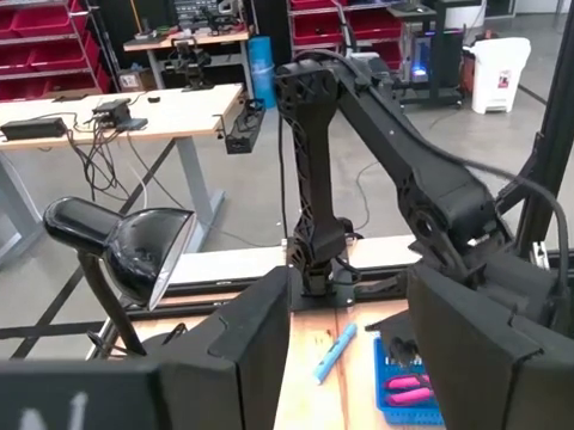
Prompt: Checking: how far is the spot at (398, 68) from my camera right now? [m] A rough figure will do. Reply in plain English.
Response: Its depth is about 4.1m.

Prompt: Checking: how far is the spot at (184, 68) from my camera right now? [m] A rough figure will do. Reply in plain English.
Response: Its depth is about 2.2m.

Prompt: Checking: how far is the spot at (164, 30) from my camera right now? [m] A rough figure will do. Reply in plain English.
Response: Its depth is about 4.2m.

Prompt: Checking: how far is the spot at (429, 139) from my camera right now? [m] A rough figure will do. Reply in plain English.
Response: Its depth is about 3.3m.

